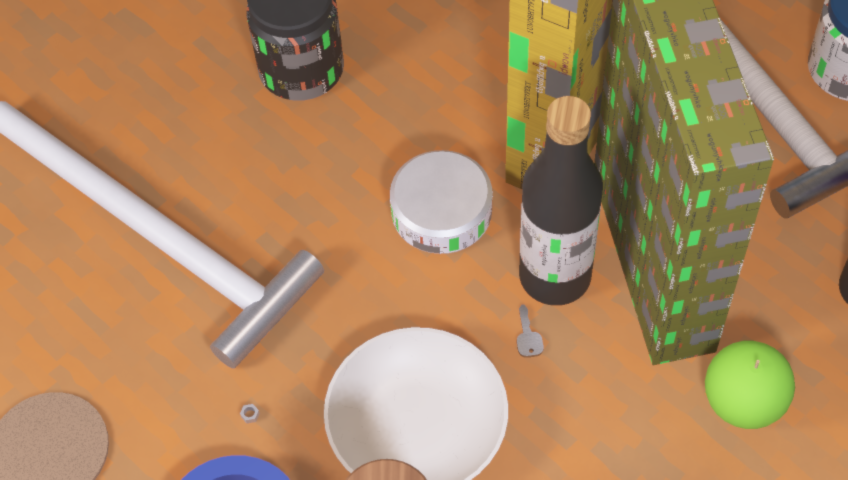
### If I'm looking through this camera, how far away is the can @ 441,201?
Around 1.28 meters

### Could you estimate how far the key @ 528,337 is from the camera?
Around 1.25 meters

### I need the actual distance from the hammer @ 175,241 to the key @ 528,337, not the on-screen one.
Around 0.30 meters

### Say how far the spot at 419,356 is from the can @ 441,201.
Around 0.13 meters

### What's the distance to the spot at 419,356 from the camera position?
Around 1.24 meters

### Next: the spot at 355,38 or the bowl @ 417,404, which is closer to the camera?
The bowl @ 417,404

